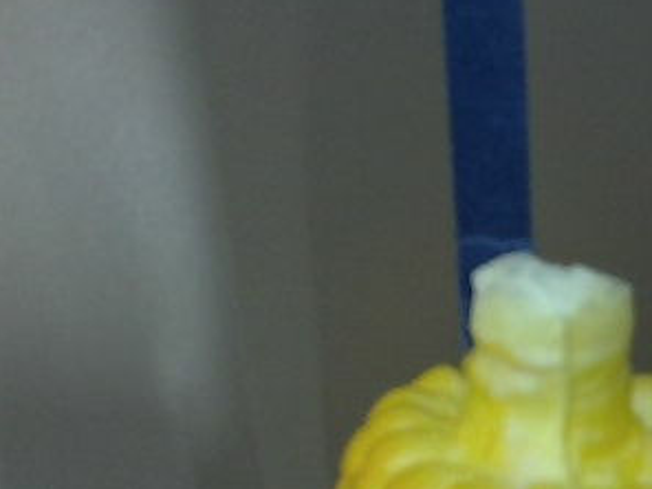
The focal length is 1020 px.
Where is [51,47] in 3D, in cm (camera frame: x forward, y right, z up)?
(13.4, -3.3, 2.4)

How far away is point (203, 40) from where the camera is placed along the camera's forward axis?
0.132 meters

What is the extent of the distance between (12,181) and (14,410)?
0.032m

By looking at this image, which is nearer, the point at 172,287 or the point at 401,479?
the point at 401,479

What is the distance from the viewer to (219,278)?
140 mm

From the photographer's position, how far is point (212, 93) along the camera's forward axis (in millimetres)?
133

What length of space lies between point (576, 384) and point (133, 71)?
0.068 metres

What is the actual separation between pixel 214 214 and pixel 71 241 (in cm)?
1.9

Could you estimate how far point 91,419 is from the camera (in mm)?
146

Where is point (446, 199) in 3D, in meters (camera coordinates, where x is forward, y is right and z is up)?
(0.134, 0.016, 0.006)

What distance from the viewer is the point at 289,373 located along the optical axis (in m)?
0.142

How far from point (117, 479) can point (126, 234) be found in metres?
0.035

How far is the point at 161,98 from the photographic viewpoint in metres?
0.134

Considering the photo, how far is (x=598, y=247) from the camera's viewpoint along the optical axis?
0.134m

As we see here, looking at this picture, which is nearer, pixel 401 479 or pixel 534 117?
pixel 401 479

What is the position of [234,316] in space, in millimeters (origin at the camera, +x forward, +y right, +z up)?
(141, -12, -10)

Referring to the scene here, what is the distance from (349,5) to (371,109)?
0.52 inches

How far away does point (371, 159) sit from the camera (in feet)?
0.438

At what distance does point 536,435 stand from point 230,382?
0.174 feet

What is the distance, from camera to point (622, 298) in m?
0.105

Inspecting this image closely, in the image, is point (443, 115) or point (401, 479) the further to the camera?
point (443, 115)
